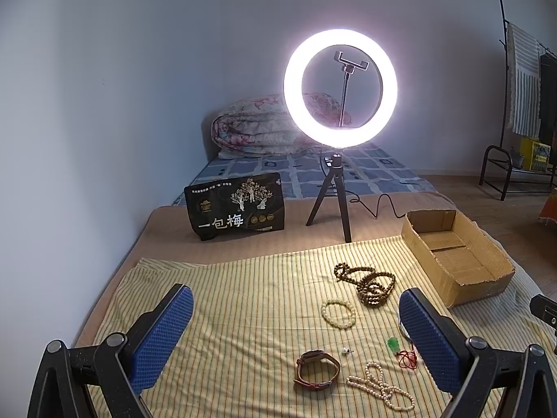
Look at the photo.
Which image half, left or right, should the arm drop a lid in so it is on the other side from the part of the empty cardboard box located at (459, 256)?
Answer: left
Looking at this photo's reflection in a mirror, which side of the picture is the empty cardboard box located at (459, 256) on, right or left?
Answer: left
